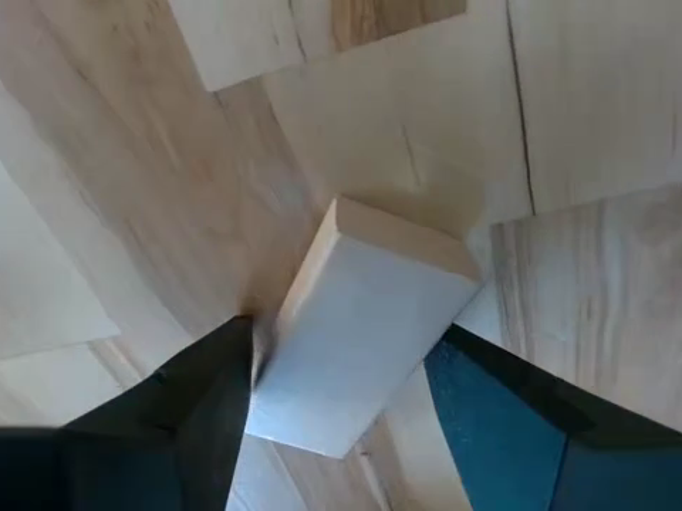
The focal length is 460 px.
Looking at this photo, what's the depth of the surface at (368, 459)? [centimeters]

Somewhere near 13.6 cm.

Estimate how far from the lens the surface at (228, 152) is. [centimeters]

Somewhere near 8.2 cm.

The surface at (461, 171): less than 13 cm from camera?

Yep.

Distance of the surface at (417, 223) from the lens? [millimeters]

91 mm or so.

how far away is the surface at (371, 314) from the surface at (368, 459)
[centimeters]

approx 7.0 cm

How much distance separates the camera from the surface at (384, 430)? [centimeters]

Roughly 12.8 cm from the viewpoint.

